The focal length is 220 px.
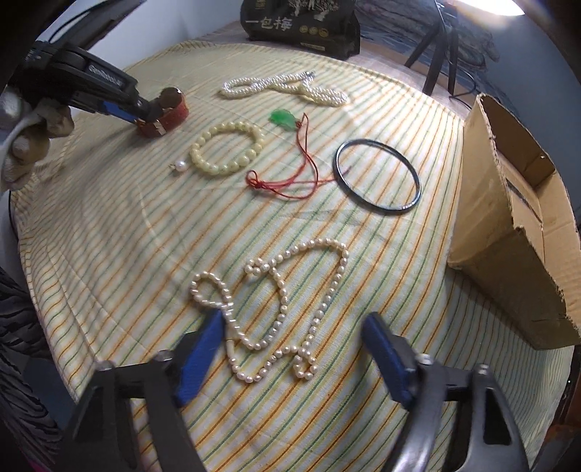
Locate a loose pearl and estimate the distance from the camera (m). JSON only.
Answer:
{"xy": [180, 165], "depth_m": 0.145}

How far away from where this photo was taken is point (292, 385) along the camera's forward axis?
10.0cm

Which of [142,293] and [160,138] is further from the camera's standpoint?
[160,138]

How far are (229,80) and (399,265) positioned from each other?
0.27 m

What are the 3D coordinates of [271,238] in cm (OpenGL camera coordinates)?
(-1.2, 0.8, -12.8)

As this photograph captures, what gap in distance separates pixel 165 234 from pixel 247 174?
2.68 inches

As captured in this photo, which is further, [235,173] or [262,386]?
[235,173]

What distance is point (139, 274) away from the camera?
0.12m

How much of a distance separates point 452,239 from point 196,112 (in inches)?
9.91

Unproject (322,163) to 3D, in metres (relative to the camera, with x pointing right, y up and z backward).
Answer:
(0.021, 0.063, -0.150)

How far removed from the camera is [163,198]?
0.454 ft

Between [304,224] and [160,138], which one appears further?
[160,138]

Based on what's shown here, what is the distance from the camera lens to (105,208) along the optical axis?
0.445 feet

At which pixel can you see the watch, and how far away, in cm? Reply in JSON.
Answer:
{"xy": [165, 112], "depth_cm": 16.4}

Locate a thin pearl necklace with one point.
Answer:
(283,312)

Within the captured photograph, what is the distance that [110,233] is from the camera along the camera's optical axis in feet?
0.42

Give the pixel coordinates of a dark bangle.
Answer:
(377,178)

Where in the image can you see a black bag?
(301,25)

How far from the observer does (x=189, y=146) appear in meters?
0.16

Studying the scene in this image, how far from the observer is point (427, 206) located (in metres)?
0.14

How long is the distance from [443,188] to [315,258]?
0.419 feet

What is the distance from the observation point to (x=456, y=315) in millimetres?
111

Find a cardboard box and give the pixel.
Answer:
[508,236]
